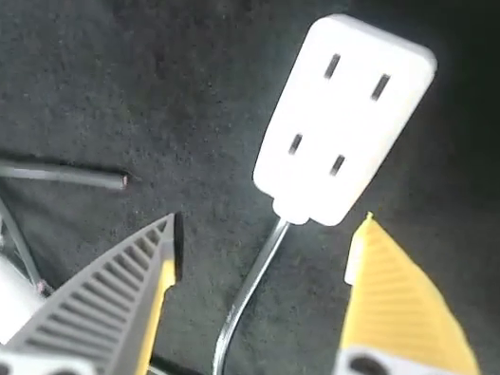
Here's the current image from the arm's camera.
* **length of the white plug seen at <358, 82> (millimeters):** 62
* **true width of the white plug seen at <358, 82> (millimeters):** 33
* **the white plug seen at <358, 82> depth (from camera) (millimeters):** 114
